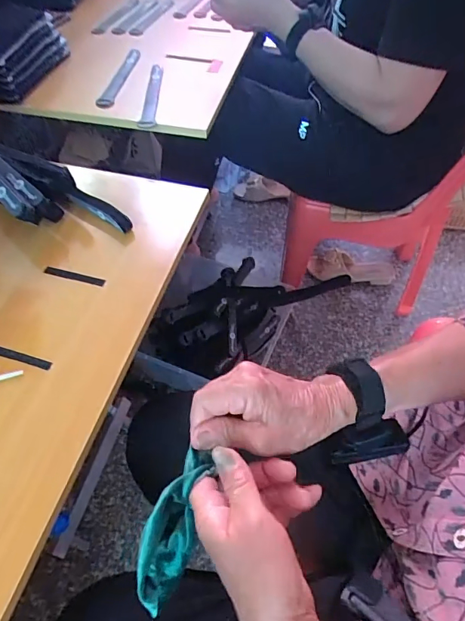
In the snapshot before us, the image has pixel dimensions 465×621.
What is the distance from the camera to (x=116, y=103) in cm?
64.7

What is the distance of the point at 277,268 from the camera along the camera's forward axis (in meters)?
1.166

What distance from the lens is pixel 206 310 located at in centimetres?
85.0

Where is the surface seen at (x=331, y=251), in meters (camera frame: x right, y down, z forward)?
(0.264, -0.157, 1.125)

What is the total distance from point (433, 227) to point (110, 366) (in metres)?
0.705

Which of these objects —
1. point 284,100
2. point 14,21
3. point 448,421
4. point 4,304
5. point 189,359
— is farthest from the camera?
point 189,359

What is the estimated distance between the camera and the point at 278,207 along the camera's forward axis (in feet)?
4.282

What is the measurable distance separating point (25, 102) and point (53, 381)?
0.455 m

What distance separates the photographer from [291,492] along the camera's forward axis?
12.59 inches

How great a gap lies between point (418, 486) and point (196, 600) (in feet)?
0.721

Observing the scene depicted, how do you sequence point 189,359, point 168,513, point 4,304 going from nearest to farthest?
point 168,513, point 4,304, point 189,359

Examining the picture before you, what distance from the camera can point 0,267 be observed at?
58.5 centimetres

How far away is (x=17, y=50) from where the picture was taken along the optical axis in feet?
2.094

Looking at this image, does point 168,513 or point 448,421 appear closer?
point 168,513

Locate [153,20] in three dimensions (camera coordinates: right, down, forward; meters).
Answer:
(-0.155, -0.570, 0.833)

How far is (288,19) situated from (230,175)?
73.3 centimetres

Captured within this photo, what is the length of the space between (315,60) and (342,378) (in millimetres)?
493

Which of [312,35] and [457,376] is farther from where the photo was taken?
[312,35]

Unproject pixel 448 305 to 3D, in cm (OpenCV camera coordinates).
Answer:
(55.3, -1.3, 108.3)

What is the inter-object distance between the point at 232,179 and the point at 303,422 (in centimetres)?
112.3

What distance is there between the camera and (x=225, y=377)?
354 mm

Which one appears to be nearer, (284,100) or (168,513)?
(168,513)

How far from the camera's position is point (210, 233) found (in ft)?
3.975
